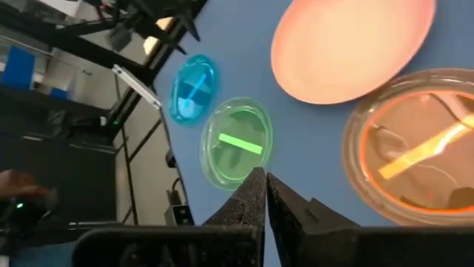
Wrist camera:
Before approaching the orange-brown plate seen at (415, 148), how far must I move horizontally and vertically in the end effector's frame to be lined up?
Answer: Right 167 mm, then down 42 mm.
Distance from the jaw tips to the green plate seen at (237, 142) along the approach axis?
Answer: Approximately 282 mm.
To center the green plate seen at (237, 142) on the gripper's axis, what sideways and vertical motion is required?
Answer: Left 13 mm, then down 100 mm.
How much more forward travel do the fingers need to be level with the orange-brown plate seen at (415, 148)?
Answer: Approximately 126 mm.
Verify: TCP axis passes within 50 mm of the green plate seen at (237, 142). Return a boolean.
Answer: False
